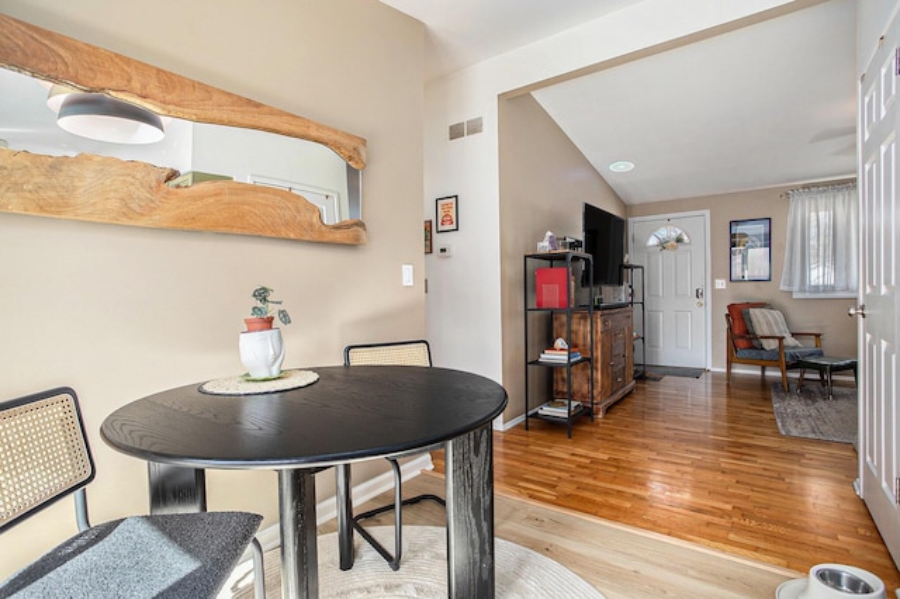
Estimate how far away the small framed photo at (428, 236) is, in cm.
361.5
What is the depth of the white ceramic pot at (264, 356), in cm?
136.6
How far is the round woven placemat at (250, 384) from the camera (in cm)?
132.6
